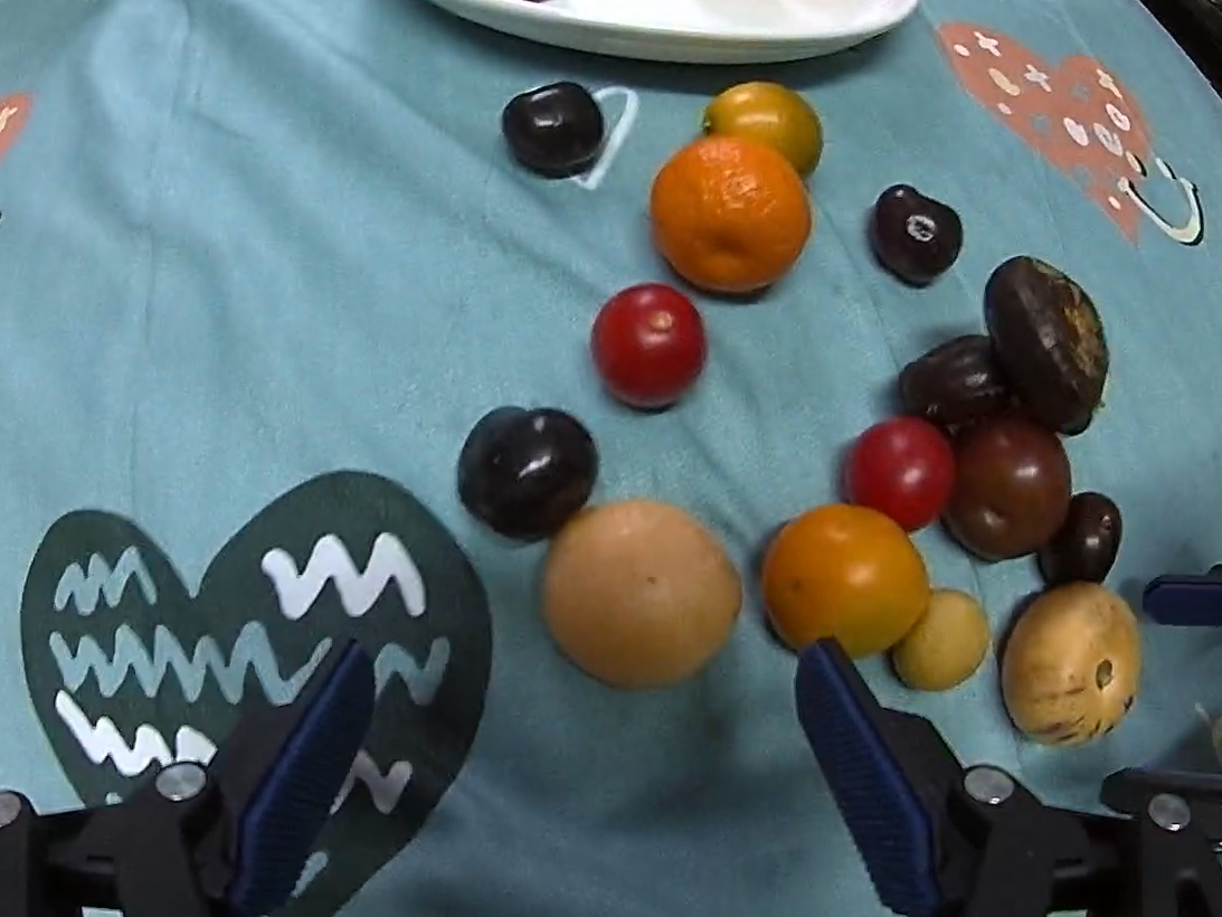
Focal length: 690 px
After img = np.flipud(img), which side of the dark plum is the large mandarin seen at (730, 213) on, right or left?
right
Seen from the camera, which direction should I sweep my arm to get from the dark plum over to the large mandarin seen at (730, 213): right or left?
right
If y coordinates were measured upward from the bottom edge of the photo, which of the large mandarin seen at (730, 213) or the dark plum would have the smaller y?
the dark plum
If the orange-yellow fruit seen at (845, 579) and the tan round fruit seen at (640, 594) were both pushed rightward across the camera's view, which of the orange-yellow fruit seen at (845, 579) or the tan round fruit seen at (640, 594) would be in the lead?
the orange-yellow fruit
